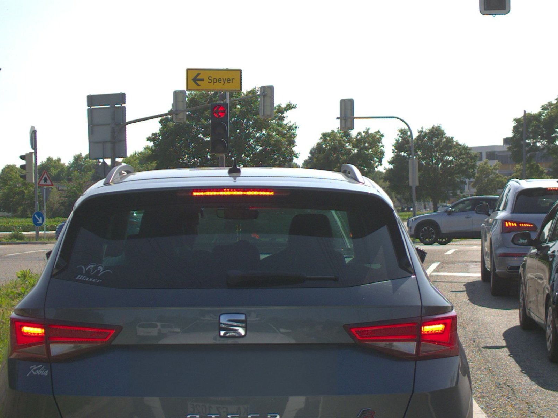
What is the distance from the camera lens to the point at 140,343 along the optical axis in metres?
3.97

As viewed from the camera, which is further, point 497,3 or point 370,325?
point 497,3

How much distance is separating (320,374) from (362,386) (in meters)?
0.21

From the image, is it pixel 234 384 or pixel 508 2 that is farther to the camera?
pixel 508 2

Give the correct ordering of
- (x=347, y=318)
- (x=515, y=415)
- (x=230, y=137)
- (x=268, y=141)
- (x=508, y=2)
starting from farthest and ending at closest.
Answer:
1. (x=268, y=141)
2. (x=230, y=137)
3. (x=508, y=2)
4. (x=515, y=415)
5. (x=347, y=318)

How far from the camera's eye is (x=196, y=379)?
4022 mm

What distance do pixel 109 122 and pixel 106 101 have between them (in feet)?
3.14

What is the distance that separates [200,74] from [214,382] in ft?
74.1

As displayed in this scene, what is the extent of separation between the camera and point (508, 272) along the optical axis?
1626cm

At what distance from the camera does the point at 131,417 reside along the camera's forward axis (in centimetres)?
396

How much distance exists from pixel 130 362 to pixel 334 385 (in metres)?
0.69

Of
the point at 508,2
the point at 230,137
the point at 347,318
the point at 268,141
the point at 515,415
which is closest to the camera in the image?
the point at 347,318

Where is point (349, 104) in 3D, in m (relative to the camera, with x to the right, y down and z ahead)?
(3.05, -4.49, 51.52)

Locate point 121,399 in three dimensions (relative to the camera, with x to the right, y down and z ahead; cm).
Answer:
(-52, 63, 398)

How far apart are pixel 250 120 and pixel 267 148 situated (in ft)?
6.86

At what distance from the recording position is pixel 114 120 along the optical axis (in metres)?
52.6

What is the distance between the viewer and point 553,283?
10093 millimetres

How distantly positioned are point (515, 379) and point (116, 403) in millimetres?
6071

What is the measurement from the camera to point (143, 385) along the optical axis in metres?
3.99

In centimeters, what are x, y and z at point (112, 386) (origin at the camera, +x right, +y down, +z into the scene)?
(-56, 59, 399)

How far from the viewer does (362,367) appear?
403 cm

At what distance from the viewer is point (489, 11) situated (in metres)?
25.2

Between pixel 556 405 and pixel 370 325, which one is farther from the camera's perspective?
pixel 556 405
